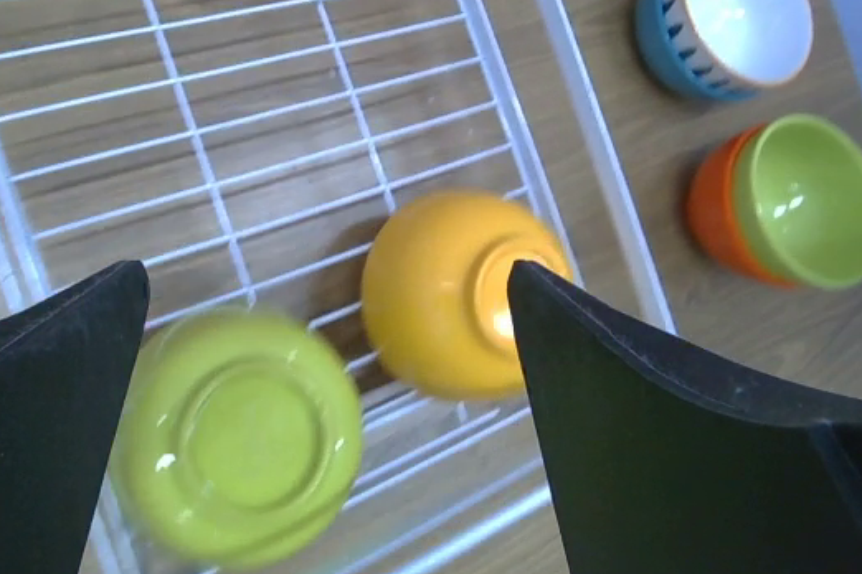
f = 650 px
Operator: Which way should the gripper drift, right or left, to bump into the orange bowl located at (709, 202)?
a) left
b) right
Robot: b
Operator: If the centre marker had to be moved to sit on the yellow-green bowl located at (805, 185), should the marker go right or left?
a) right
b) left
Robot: a
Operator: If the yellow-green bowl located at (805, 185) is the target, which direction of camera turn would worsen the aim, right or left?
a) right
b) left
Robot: b
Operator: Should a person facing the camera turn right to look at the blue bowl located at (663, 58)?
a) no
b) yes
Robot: a
